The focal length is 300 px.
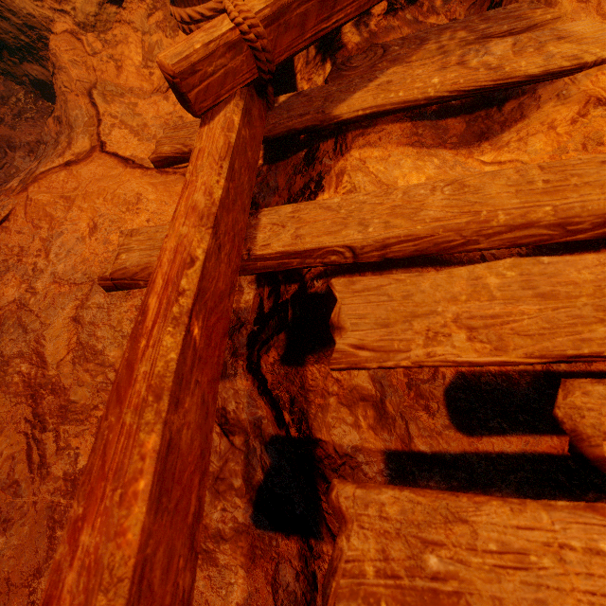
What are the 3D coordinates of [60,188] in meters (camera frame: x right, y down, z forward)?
(-1.52, -0.71, 1.89)

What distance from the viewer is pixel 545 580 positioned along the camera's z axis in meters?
0.47

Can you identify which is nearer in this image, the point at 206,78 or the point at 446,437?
the point at 446,437

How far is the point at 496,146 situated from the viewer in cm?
120

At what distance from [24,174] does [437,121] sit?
8.88ft

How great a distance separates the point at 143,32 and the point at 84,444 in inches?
110

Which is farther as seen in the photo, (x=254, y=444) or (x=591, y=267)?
(x=254, y=444)

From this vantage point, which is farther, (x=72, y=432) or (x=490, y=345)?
(x=72, y=432)

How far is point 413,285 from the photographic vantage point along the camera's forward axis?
30.1 inches

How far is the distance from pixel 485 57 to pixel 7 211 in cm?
267

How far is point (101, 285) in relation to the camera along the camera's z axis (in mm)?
1071

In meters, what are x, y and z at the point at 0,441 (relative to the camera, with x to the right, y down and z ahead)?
(-1.31, 0.60, 1.31)

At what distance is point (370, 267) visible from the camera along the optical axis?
1.08 m

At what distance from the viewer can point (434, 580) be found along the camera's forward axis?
50 centimetres

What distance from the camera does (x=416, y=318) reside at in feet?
2.36

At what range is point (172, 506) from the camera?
541 mm

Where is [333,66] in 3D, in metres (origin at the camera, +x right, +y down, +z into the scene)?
(0.14, -1.09, 1.39)

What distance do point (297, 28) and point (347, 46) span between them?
461 mm

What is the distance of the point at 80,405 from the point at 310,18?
5.86 ft

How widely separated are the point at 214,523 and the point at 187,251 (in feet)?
3.26

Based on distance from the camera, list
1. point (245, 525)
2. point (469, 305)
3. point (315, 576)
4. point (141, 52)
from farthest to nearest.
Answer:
point (141, 52), point (245, 525), point (315, 576), point (469, 305)

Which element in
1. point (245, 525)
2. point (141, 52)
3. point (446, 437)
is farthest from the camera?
point (141, 52)

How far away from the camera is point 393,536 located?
54cm
